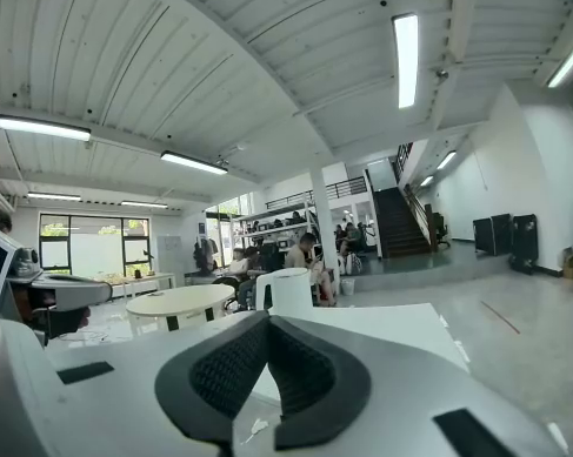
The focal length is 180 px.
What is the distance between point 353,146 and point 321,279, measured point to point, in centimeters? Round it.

Around 247 cm.

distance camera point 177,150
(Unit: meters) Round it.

Around 2.38 m.

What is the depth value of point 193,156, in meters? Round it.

Around 2.69 m.

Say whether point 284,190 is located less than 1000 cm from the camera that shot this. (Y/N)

Y.

